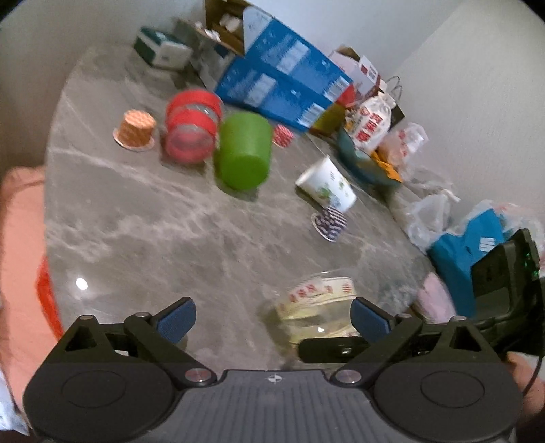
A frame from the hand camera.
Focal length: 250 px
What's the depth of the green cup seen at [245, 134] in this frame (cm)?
~27.0 cm
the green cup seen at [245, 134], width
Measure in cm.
~5.9 cm
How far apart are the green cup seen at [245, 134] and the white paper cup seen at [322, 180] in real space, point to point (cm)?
~14.1 cm
